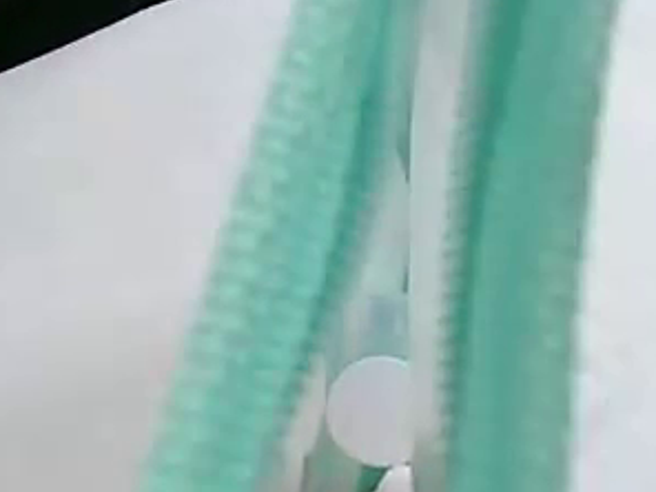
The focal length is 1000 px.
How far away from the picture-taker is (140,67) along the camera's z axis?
382 mm

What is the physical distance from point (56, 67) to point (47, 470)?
0.170m

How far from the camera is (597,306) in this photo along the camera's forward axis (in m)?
0.281

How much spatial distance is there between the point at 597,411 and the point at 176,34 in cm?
22.0

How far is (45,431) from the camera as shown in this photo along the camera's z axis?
0.296 metres

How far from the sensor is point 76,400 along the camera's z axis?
30.0 cm

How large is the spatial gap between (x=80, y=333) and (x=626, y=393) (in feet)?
0.541

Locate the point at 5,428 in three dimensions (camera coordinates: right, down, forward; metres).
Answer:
(-0.095, 0.054, 0.299)

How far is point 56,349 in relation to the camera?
312mm

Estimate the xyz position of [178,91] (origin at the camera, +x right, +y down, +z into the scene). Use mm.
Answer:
(-55, -56, 369)

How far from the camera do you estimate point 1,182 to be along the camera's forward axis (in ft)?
1.182

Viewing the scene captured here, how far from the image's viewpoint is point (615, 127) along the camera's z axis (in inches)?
12.49

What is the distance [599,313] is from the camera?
0.280 meters

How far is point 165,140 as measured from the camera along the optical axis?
35.6 centimetres

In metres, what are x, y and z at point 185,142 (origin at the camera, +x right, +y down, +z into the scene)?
(-0.050, -0.036, 0.354)

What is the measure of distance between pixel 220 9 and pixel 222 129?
6.4 centimetres
